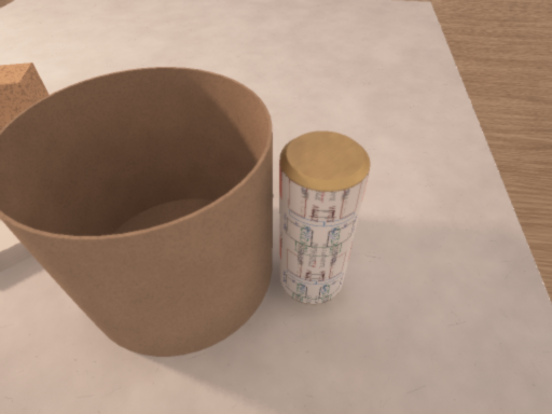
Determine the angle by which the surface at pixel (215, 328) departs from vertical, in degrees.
2 deg.

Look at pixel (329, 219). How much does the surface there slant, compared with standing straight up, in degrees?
0 deg.

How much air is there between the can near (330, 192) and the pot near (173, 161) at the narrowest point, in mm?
5 millimeters.

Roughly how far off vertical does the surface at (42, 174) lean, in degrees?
1 deg.

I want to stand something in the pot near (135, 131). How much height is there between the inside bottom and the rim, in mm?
136 millimeters.

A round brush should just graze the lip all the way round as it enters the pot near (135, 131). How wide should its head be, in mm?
158 millimeters.

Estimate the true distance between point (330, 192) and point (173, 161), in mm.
185 millimeters.

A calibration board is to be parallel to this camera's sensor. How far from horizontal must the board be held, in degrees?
43 deg.

